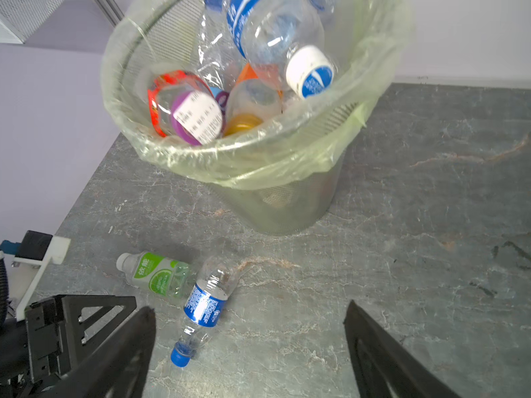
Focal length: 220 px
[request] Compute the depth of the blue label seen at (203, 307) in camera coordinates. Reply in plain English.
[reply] The distance from the camera to the blue label seen at (203, 307) is 33.6 centimeters.
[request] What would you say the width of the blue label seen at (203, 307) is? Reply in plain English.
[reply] To fit around the blue label seen at (203, 307), the fingers should spread 5.2 centimeters.
